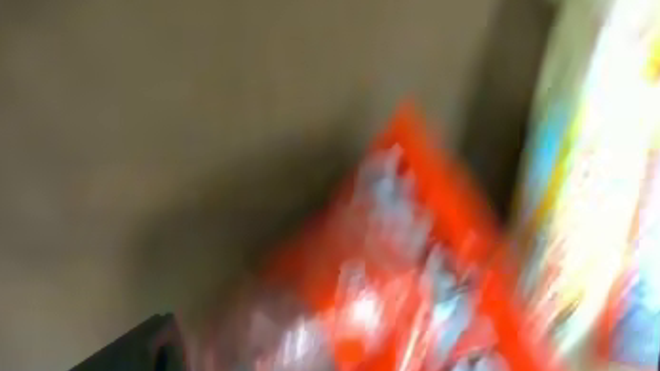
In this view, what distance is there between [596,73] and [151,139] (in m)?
0.163

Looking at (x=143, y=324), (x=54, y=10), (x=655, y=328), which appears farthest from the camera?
(x=54, y=10)

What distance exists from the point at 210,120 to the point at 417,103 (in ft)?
0.257

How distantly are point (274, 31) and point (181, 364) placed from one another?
0.159 m

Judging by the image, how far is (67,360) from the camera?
0.788 ft

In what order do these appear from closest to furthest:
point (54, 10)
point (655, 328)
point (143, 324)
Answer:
point (143, 324) → point (655, 328) → point (54, 10)

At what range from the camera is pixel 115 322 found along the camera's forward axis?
0.240 metres

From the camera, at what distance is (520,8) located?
23.9 cm

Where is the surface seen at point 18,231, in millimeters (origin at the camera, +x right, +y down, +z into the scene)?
(-107, 15, 237)

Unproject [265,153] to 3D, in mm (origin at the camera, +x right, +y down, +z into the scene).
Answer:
(-23, -13, 239)

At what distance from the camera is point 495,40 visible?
0.784 ft

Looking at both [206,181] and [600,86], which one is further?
[206,181]

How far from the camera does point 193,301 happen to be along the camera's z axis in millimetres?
241

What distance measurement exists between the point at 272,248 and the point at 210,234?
0.023 meters

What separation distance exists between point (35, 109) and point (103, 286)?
0.067m

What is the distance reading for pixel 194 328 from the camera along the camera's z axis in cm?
24.1

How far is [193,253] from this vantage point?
240 millimetres

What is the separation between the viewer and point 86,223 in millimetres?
238

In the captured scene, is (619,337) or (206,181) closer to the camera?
(619,337)

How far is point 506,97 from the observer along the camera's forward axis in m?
0.241

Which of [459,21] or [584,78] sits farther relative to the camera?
[459,21]

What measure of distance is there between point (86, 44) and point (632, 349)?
0.725ft

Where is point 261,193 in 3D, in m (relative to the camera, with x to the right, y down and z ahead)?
(-0.024, 0.002, 0.240)
